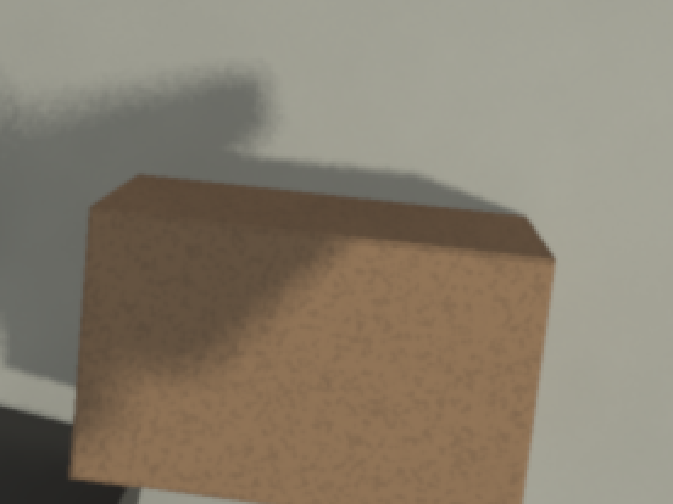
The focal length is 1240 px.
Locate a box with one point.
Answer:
[310,351]

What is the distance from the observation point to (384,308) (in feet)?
0.574

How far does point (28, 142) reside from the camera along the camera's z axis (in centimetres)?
21.1

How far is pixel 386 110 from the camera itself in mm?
207

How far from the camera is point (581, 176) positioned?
0.683 ft
